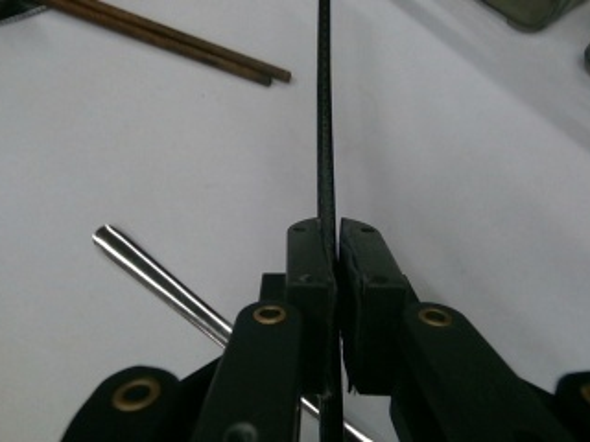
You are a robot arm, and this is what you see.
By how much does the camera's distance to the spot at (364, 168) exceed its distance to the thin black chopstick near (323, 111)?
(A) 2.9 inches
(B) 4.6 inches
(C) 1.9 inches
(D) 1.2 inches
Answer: (C)
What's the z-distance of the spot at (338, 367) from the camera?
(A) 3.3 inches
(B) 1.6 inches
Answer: (A)
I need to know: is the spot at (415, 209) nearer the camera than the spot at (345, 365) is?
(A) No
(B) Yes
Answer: (A)
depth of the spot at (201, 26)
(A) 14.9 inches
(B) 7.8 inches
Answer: (B)
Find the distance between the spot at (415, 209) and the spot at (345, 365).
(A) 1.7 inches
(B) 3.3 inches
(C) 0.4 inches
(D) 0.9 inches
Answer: (B)
